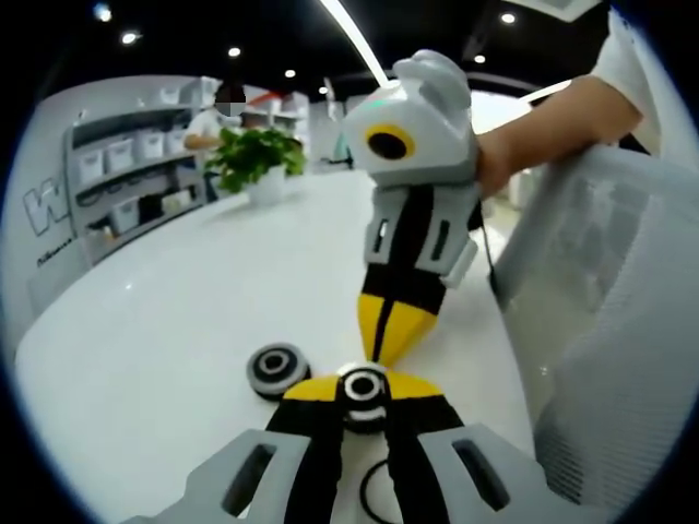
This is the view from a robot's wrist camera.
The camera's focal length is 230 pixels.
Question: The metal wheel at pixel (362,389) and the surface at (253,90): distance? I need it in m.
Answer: ~4.389 m

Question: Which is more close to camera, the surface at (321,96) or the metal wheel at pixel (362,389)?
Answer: Going with the metal wheel at pixel (362,389).

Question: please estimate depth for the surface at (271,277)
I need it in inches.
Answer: 10.9 in, roughly.

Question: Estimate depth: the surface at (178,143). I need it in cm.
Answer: I'd estimate 147.4 cm.

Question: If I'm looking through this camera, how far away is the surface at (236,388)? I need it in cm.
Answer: Its depth is about 13.5 cm.

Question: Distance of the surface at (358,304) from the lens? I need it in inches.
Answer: Depth: 6.0 in.

